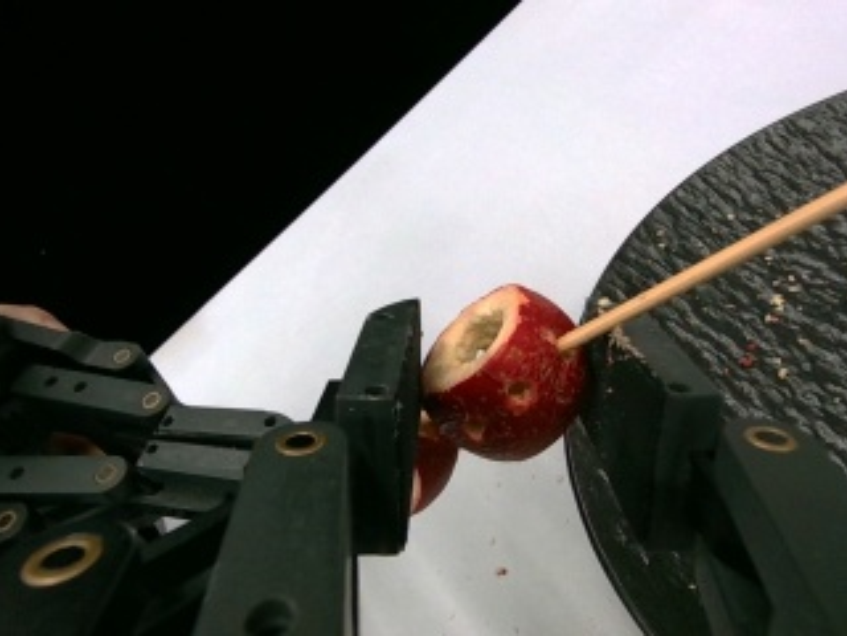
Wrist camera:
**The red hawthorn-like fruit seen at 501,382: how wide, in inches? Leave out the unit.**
1.1

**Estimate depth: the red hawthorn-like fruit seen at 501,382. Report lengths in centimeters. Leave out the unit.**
8.9

